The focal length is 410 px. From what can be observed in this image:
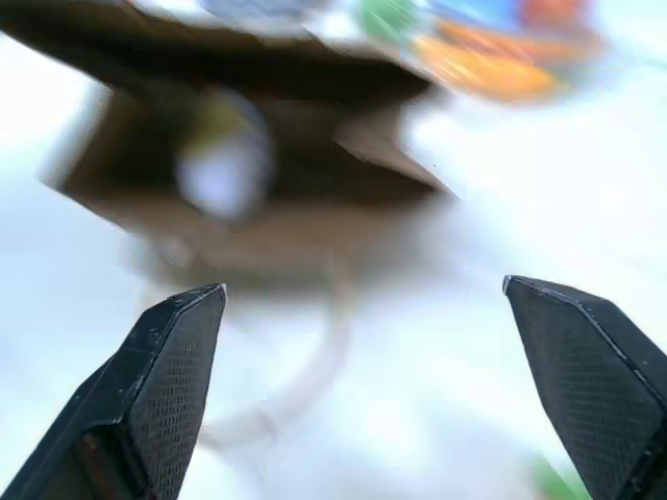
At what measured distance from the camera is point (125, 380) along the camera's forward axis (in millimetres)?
60

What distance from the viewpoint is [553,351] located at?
8.0 cm

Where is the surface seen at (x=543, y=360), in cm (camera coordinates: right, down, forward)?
(4.5, 2.3, 8.5)

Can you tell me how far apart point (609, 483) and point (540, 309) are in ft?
0.11

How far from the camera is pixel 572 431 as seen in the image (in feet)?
0.25

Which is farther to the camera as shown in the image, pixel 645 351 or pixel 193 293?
pixel 193 293

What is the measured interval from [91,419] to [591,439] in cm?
8.0

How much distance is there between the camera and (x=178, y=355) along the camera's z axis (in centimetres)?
7.2

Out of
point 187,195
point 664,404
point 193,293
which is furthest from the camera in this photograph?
point 187,195

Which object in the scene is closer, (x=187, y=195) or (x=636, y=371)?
(x=636, y=371)

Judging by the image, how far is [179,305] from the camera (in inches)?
3.08

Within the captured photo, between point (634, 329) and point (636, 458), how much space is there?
20 millimetres

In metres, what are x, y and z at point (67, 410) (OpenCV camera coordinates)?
(-0.038, 0.023, 0.059)

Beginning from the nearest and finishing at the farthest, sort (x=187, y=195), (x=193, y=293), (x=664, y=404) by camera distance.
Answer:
(x=664, y=404) → (x=193, y=293) → (x=187, y=195)

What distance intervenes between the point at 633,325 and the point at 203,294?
81 millimetres

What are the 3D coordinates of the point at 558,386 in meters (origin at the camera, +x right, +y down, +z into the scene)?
(0.045, 0.027, 0.079)

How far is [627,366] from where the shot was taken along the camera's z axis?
6.1 cm

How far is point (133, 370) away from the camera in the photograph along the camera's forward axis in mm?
62

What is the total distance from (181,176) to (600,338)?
198 mm

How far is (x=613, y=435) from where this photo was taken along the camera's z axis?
6.4 cm

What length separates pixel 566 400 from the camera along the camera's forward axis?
0.251ft

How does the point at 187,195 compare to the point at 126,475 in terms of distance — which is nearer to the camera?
the point at 126,475

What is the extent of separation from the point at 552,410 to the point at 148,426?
76 millimetres
